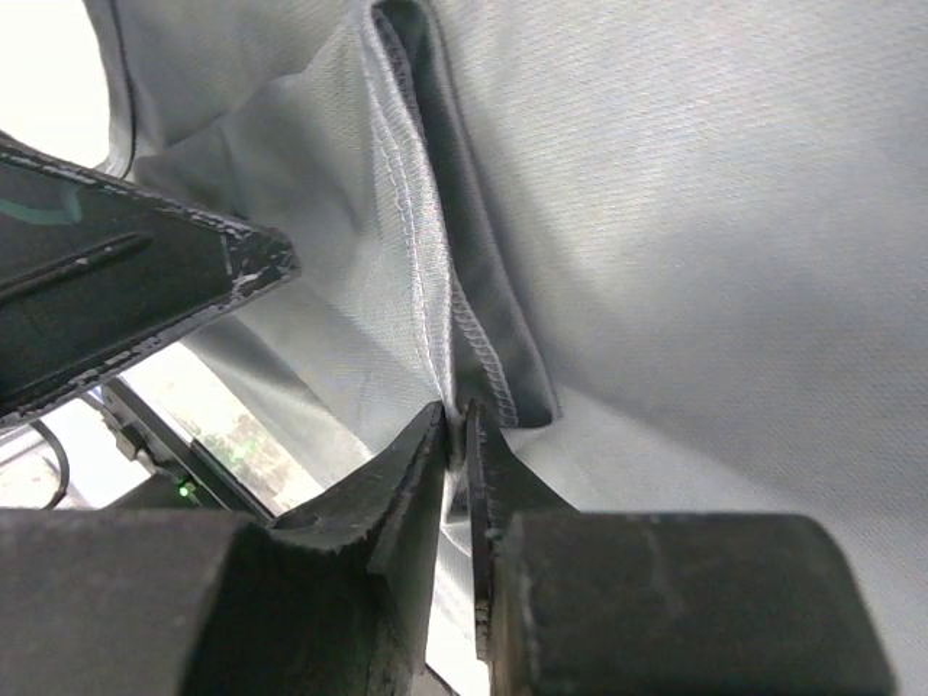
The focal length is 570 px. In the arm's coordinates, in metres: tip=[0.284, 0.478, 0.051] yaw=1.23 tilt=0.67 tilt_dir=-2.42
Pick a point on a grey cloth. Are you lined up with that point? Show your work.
Grey cloth: pixel (664, 199)
Where the gripper would land if lowered straight down: (495, 380)
Error right in the picture ≈ 0.035 m
Error up in the picture ≈ 0.056 m
Picture right, in the arm's axes = (cos(yaw), sin(yaw)) = (cos(1.23), sin(1.23)) = (0.334, 0.942)
Picture up, in the arm's axes = (-sin(yaw), cos(yaw)) = (-0.942, 0.334)
Move = error right × picture right + error up × picture up = 0.035 × (0.334, 0.942) + 0.056 × (-0.942, 0.334) = (-0.041, 0.052) m
Target = tip + move = (0.284, 0.478) + (-0.041, 0.052) = (0.243, 0.530) m
Distance to move = √((-0.041)² + 0.052²) = 0.066 m
Lined up (within 0.02 m)? 0.066 ≥ 0.02, so no
